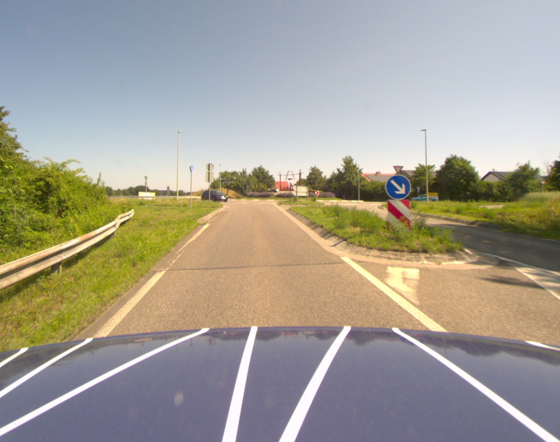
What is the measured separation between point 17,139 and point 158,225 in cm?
1606

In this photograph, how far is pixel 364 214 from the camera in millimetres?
10350

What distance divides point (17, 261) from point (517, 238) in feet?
46.9

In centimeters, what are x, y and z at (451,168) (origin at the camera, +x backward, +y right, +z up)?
(-5380, 3157, 998)

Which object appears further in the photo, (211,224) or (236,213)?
(236,213)

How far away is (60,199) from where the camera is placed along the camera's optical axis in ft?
39.4

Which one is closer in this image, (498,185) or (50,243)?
(50,243)

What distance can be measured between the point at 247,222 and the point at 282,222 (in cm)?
189

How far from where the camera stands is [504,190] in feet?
176

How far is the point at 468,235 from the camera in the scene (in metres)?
9.96

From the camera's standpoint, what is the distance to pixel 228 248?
7.65 meters

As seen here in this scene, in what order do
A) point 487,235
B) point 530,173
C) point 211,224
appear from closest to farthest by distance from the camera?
point 487,235 < point 211,224 < point 530,173

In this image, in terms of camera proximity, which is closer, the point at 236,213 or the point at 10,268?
the point at 10,268

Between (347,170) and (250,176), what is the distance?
23.4m

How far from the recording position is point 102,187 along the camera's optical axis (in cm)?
1896

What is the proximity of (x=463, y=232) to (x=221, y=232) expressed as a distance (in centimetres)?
856

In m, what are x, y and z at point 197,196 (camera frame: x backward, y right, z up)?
(-64.60, -20.20, 6.07)

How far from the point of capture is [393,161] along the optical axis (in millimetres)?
24771

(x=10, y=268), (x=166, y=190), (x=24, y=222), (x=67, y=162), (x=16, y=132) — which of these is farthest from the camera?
(x=166, y=190)

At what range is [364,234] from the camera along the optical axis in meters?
7.45

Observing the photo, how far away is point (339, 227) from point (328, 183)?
6952cm

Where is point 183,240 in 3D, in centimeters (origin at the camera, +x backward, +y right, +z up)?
(-852, -307, -59)

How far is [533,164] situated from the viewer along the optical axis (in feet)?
175
